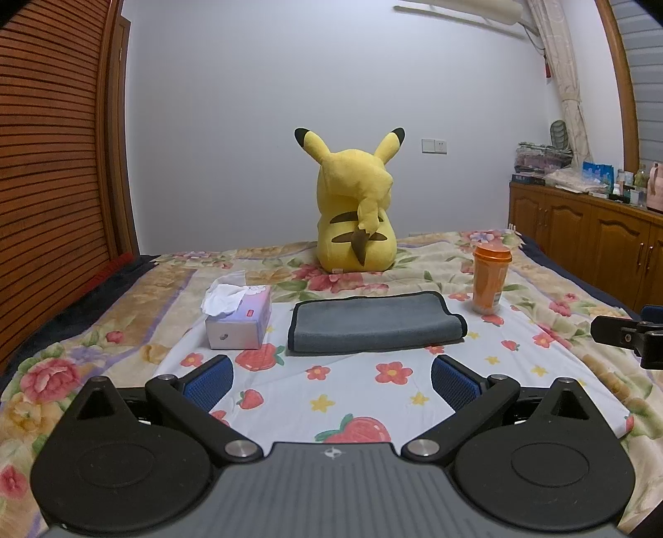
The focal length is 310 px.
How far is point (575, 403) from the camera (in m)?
0.068
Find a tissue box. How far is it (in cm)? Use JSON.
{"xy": [240, 329], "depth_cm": 48.3}
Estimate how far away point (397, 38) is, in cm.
144.7
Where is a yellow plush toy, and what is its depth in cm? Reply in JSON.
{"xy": [355, 232], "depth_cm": 82.1}
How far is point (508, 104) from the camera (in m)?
1.613
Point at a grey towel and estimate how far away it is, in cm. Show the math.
Location: (410, 320)
Opposite edges: (289, 330), (462, 316)
Size in the image = √((462 − 289)² + (330 − 316)²) = 174 px
Real size ≈ 29.9 cm
Distance = focal length × real size / size in the image = 310 × 29.9 / 174 = 53.3 cm
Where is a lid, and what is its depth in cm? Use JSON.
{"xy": [496, 253], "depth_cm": 53.6}
